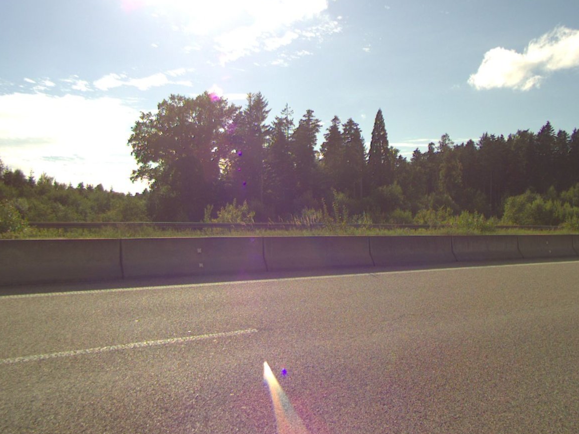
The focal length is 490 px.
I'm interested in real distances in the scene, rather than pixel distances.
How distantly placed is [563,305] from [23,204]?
1842 centimetres

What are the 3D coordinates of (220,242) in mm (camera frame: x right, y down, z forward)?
(-1622, 579, 11417)

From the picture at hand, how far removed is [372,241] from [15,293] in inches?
372

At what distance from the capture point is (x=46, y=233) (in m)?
9.44

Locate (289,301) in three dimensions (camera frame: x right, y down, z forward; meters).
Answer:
(-0.02, 1.28, 7.87)

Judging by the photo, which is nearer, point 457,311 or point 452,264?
point 457,311

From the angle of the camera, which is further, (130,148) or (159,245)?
(130,148)

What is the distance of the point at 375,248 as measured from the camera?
1423cm

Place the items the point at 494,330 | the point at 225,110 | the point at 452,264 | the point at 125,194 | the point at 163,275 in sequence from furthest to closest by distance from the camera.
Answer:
the point at 225,110
the point at 125,194
the point at 452,264
the point at 163,275
the point at 494,330

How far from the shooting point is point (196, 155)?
74.1 metres

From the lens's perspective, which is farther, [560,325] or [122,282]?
[122,282]

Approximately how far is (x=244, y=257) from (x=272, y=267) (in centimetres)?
76

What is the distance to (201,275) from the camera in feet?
33.9

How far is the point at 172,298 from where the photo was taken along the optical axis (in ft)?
25.4

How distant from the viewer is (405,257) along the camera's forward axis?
14.7m

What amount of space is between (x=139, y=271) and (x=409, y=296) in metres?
5.38

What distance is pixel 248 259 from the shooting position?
459 inches

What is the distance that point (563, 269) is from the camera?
13.8 m

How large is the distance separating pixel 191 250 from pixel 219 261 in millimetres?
708

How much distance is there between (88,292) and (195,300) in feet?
6.34

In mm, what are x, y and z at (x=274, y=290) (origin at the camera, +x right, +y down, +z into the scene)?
(-283, 1269, 8937)

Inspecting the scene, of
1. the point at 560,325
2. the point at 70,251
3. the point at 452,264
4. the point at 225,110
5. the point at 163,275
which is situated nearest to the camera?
the point at 560,325

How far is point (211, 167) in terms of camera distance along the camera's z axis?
249 feet
